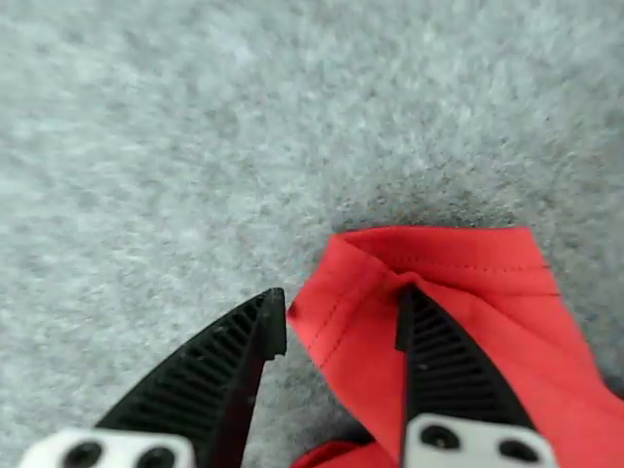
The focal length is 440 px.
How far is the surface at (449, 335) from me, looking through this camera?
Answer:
Around 103 millimeters.
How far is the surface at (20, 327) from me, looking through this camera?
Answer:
Around 162 millimeters.
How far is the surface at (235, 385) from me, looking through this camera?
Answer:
Around 95 millimeters.
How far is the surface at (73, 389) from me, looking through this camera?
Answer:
Around 175 millimeters.
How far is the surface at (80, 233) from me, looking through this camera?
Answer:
Around 145 millimeters.
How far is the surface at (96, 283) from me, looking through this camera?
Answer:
Around 154 millimeters.
